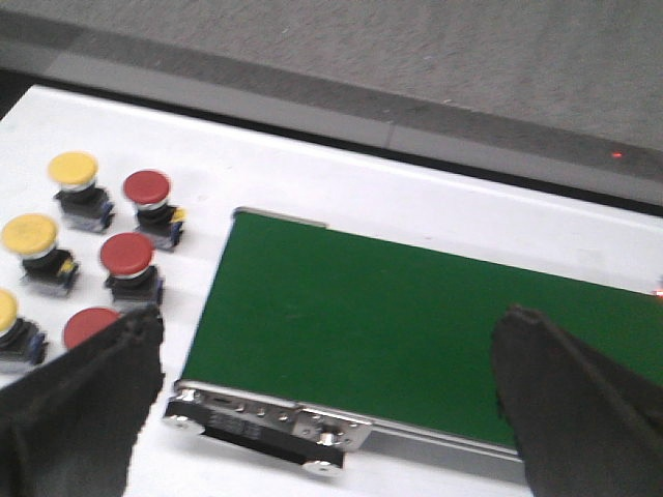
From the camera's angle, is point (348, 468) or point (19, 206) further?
point (19, 206)

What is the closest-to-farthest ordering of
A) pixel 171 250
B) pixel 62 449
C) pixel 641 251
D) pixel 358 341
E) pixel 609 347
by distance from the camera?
pixel 62 449, pixel 358 341, pixel 609 347, pixel 171 250, pixel 641 251

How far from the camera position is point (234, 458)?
1.211 ft

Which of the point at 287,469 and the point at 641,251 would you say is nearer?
the point at 287,469

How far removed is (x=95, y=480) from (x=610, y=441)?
80 millimetres

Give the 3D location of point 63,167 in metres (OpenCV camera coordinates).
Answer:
(-0.221, -0.048, 0.421)

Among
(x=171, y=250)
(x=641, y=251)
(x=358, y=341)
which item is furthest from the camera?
(x=641, y=251)

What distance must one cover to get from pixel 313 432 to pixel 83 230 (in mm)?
282

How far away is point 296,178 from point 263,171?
36 millimetres

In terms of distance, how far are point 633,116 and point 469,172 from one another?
0.579 ft

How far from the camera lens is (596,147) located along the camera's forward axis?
52.9 cm

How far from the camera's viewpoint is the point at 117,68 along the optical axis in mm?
552

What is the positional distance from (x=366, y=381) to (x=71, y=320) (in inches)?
7.90

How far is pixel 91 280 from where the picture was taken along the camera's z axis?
17.28 inches

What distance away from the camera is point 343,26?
1.816 feet

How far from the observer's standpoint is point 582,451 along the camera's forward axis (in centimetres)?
8.0

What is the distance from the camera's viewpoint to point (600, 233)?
56.1 centimetres

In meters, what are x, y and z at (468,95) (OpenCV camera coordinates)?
(0.142, -0.135, 0.530)

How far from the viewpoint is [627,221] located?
1.900 ft

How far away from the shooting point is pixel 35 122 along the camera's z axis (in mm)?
544

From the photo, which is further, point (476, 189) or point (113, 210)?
point (476, 189)

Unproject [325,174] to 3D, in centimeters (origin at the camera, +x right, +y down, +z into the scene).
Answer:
(-0.7, -5.6, 55.7)

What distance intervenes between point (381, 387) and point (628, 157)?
1.236 ft
